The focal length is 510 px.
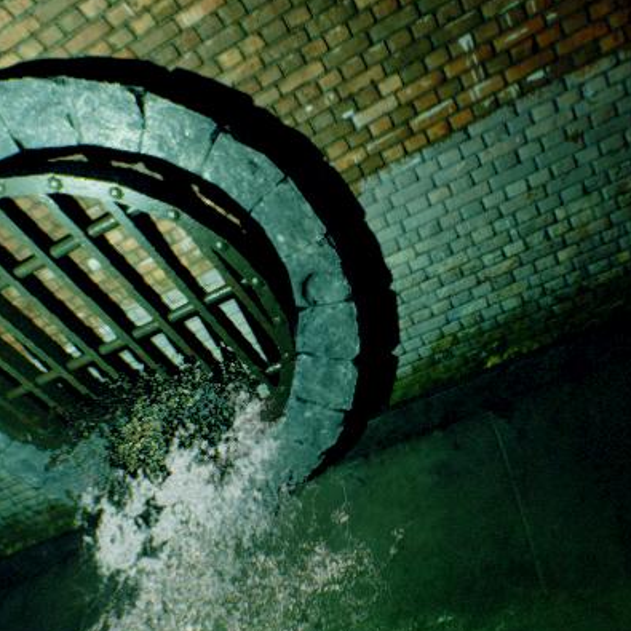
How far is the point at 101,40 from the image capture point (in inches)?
122

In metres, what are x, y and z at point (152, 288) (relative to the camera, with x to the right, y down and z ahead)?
(-1.07, -0.18, 3.63)

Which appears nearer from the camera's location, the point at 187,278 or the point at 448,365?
the point at 187,278

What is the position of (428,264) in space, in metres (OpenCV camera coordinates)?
(0.81, -0.36, 3.52)

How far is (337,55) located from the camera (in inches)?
121

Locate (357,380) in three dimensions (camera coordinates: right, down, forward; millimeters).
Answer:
(345, 517, 3981)

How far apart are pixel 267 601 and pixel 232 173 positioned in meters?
2.91

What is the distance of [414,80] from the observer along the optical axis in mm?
3070

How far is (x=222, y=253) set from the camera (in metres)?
3.22

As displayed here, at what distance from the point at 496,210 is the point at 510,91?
72 cm

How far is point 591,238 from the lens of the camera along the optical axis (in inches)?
127

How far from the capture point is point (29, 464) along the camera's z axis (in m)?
4.49

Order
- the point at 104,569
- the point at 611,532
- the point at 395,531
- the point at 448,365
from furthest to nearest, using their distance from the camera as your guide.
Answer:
1. the point at 104,569
2. the point at 448,365
3. the point at 395,531
4. the point at 611,532

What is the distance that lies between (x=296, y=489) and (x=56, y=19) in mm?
3467

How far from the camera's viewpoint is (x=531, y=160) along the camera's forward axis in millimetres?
3128

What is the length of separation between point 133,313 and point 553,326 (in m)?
3.14

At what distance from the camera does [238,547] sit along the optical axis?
416cm

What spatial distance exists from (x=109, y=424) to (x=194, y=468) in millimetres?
824

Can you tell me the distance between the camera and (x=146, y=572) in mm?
4525

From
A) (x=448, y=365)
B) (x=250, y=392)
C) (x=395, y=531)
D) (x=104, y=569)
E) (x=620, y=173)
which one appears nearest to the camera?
(x=620, y=173)

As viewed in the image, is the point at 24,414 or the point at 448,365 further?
the point at 24,414

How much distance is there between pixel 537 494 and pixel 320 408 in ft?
5.25

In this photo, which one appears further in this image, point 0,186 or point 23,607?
point 23,607
